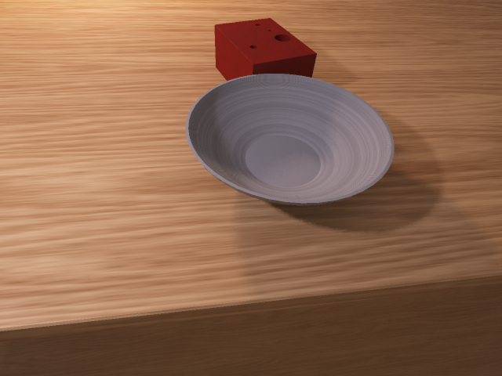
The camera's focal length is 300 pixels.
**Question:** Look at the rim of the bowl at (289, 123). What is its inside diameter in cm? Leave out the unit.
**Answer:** 24.0

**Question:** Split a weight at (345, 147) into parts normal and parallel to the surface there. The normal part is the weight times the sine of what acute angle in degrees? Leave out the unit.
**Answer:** 55

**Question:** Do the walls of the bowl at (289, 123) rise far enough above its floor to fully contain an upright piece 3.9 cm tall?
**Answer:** yes

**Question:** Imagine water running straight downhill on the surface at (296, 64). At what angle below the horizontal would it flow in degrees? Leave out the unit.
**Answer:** 90

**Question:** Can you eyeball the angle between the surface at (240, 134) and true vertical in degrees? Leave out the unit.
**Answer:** 58

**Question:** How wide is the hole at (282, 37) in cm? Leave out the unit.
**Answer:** 2.8

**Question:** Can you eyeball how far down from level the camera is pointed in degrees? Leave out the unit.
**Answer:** 48

